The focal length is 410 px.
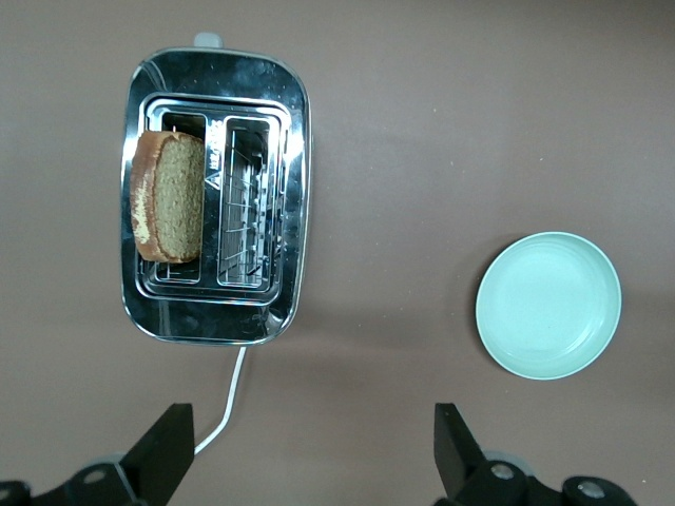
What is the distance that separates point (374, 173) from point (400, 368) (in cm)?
26.3

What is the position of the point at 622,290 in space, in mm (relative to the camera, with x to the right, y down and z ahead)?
(391, 46, 562)

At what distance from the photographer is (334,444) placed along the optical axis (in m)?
0.559

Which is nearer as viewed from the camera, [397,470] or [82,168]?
[82,168]

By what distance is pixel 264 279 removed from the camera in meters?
0.348

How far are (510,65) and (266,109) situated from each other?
14.22 inches

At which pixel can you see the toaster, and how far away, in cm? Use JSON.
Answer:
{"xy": [216, 194], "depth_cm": 33.8}

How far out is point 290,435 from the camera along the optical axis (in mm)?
554

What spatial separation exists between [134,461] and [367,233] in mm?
438

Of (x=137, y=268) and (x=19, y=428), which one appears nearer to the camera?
(x=137, y=268)

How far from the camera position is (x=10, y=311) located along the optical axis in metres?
0.514

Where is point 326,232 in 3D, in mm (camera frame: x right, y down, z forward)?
(-19, -33, 530)

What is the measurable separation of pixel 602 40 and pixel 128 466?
668 mm

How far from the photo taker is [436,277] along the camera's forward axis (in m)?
0.544

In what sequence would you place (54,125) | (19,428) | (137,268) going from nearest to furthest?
(137,268)
(54,125)
(19,428)

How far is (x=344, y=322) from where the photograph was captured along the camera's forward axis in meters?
0.543

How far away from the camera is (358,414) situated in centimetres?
55.7

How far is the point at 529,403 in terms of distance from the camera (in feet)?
1.872
